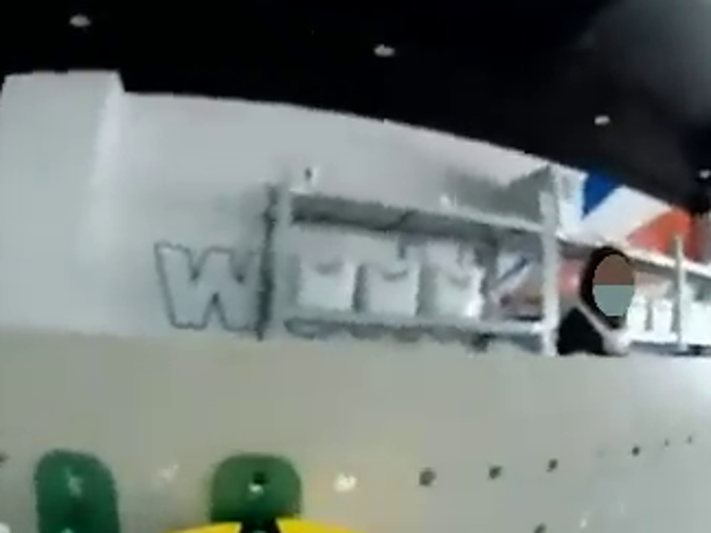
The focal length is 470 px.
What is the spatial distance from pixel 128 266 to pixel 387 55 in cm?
183.3

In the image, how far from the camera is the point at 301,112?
276.9 cm

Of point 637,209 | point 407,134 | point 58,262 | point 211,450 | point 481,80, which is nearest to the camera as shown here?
point 211,450

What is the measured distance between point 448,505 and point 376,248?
266.5 centimetres

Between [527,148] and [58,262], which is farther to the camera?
[527,148]

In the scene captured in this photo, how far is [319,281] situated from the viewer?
202.0 centimetres

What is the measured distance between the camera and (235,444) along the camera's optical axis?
115 millimetres

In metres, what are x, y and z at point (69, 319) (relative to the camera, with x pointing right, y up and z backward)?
(-1.413, -0.250, -1.998)

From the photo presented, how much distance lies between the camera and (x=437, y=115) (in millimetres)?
2842

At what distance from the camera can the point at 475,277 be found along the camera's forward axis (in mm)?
2303

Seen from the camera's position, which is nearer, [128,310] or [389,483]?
[389,483]

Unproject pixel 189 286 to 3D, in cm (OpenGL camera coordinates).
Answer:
(-90.6, -10.4, -245.1)

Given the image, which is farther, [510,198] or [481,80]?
[510,198]

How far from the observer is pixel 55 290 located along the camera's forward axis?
1994mm

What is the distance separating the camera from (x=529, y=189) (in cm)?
278.2

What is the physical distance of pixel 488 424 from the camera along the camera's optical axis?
5.44 inches

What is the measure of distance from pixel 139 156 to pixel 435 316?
1852mm

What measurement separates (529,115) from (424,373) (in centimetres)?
306.3

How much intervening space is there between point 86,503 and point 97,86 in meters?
2.738

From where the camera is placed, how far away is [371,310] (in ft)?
6.946

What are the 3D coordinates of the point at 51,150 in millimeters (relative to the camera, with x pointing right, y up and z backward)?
(-1599, 674, -2083)

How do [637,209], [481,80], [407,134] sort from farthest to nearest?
[637,209] → [407,134] → [481,80]

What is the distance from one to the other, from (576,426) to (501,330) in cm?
229.6
